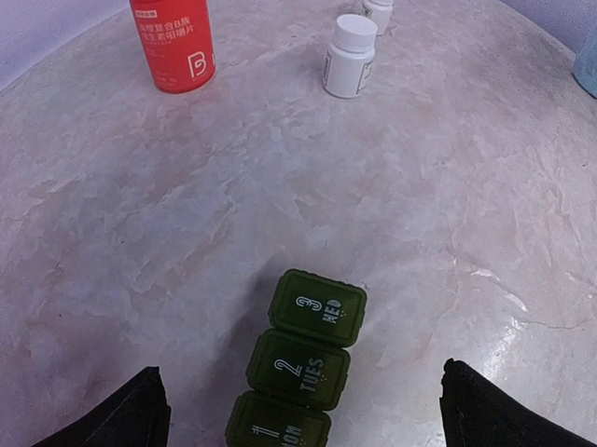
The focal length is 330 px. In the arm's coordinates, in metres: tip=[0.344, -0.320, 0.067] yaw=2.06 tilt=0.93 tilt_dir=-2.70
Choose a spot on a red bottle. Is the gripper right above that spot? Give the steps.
Red bottle: at (174, 32)
Where the gripper would land: (298, 385)
Error right in the picture ≈ -0.079 m
Error up in the picture ≈ 0.200 m
Picture right, in the arm's axes = (cos(yaw), sin(yaw)) = (cos(2.06), sin(2.06)) = (-0.470, 0.883)
Picture up, in the arm's axes = (-sin(yaw), cos(yaw)) = (-0.883, -0.470)
Move = error right * picture right + error up * picture up = -0.079 * (-0.470, 0.883) + 0.200 * (-0.883, -0.470) = (-0.139, -0.164) m
New position = tip + move = (0.344, -0.320) + (-0.139, -0.164) = (0.205, -0.484) m
Length of the move = sqrt((-0.139)^2 + (-0.164)^2) = 0.215 m
Lined up (within 0.02 m)? 0.215 >= 0.02, so no
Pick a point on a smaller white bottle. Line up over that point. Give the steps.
Smaller white bottle: at (351, 50)
Where the gripper would land: (298, 385)
Error right in the picture ≈ 0.038 m
Error up in the picture ≈ 0.194 m
Picture right, in the arm's axes = (cos(yaw), sin(yaw)) = (cos(2.06), sin(2.06)) = (-0.470, 0.883)
Picture up, in the arm's axes = (-sin(yaw), cos(yaw)) = (-0.883, -0.470)
Move = error right * picture right + error up * picture up = 0.038 * (-0.470, 0.883) + 0.194 * (-0.883, -0.470) = (-0.189, -0.058) m
New position = tip + move = (0.344, -0.320) + (-0.189, -0.058) = (0.155, -0.378) m
Length of the move = sqrt((-0.189)^2 + (-0.058)^2) = 0.198 m
Already lined up (within 0.02 m)? 0.198 >= 0.02, so no
